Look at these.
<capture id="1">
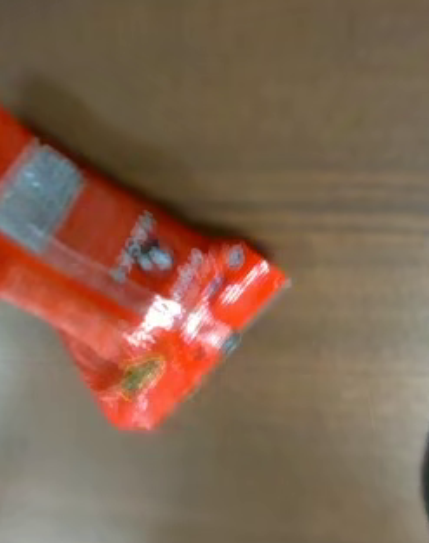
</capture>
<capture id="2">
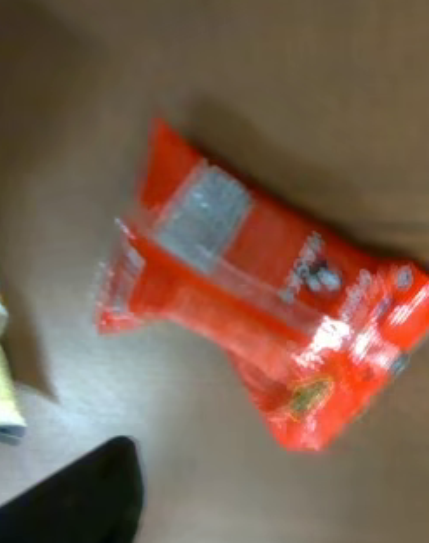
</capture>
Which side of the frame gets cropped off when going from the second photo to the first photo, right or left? left
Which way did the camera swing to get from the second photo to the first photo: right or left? right
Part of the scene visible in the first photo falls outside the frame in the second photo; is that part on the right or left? right
